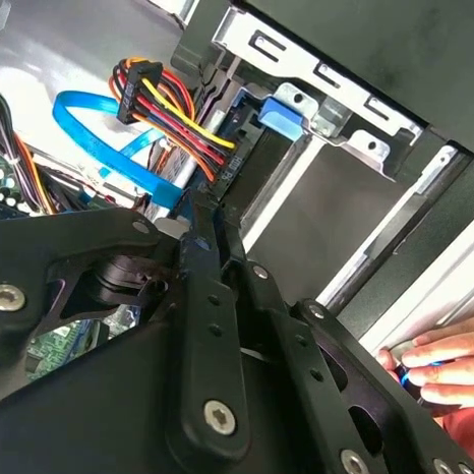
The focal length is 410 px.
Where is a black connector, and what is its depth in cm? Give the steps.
Position in the image: (141, 70)
Edge pixels: (121, 121), (150, 62)
Apparent size = sqrt((150 - 121)**2 + (121 - 62)**2) = 66 px
Physical size ~ 2.6 cm
Depth = focal length * physical size / apparent size = 410 * 2.6 / 66 = 16.2 cm
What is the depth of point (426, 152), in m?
0.15
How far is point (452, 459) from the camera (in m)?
0.08
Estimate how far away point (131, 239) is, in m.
0.10
